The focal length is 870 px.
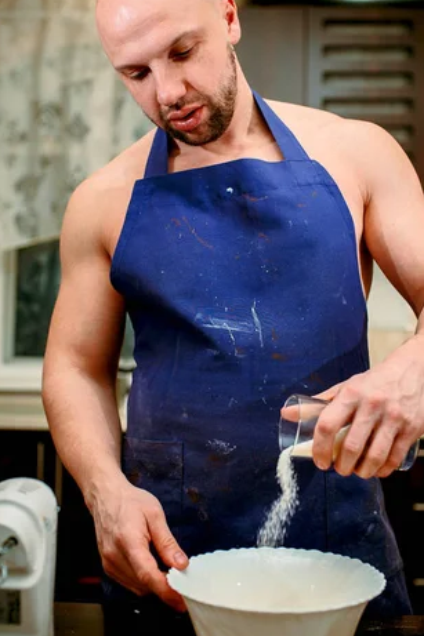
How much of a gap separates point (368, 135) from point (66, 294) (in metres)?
0.64

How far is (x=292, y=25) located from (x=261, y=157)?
1.94 m

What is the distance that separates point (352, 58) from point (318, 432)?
8.71 feet

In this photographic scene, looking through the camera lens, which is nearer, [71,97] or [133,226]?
[133,226]

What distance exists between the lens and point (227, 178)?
1.53 metres

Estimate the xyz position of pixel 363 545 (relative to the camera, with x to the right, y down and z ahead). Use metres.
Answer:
(0.25, 0.37, 1.41)

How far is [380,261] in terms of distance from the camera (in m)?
1.57

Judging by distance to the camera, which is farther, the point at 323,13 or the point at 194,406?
the point at 323,13

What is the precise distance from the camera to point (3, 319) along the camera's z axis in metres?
3.83

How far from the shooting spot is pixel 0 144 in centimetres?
360

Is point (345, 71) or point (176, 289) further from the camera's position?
point (345, 71)

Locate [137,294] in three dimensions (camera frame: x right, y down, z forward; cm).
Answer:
(-13, -4, 152)

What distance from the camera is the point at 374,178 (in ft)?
5.18

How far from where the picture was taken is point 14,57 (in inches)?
143

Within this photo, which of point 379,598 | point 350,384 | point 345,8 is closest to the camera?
point 350,384

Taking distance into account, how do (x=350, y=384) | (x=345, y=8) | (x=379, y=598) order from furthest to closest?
(x=345, y=8), (x=379, y=598), (x=350, y=384)

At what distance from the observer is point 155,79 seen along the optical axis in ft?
4.69

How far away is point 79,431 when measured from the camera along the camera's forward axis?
1.48 m

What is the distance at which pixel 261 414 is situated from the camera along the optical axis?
4.77ft

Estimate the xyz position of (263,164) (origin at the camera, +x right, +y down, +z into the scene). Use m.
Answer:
(0.09, -0.28, 1.55)

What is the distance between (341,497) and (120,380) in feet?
6.55

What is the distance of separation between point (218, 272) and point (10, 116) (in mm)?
2405

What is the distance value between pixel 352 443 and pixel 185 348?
0.54 m
